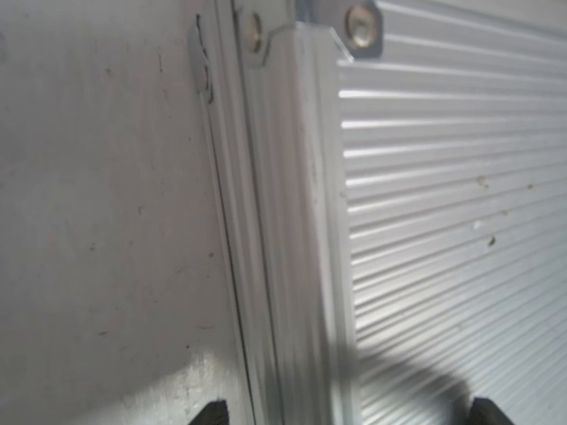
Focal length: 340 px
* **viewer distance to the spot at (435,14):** 0.068 metres
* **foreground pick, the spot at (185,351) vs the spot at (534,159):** The spot at (534,159)
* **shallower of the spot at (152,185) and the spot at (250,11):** The spot at (250,11)
